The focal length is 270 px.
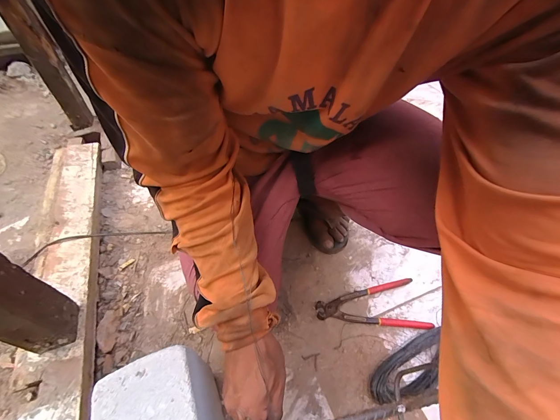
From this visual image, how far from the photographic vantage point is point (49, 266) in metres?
0.545

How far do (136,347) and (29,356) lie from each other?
0.152m

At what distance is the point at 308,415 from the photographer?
1.424 ft

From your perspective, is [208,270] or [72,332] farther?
[72,332]

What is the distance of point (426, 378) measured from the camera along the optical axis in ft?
1.472

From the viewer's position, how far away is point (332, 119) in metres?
0.272

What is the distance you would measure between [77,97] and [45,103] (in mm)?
480

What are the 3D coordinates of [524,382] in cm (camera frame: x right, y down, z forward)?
(14.4, 10.1, 16.0)

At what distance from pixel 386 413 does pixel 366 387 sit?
224 millimetres

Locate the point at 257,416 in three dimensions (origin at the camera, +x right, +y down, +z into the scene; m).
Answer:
(-0.022, 0.202, 0.267)

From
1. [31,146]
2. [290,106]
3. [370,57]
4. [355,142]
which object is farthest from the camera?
[31,146]

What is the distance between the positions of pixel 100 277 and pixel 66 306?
13.2cm

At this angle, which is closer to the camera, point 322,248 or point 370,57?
point 370,57

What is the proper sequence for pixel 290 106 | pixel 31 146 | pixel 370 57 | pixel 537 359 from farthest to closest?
pixel 31 146
pixel 290 106
pixel 370 57
pixel 537 359

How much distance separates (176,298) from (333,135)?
0.454 m

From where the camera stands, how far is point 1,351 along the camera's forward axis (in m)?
0.500

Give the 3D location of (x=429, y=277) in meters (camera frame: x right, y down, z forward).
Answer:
(0.323, 0.147, 0.590)

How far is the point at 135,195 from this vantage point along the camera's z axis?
74.9cm

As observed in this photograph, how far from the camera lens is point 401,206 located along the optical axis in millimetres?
308

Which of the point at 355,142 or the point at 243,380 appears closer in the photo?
the point at 243,380

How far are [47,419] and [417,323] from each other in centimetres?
61.3

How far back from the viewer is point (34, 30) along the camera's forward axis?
2.175ft

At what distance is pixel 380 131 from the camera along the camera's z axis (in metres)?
0.344
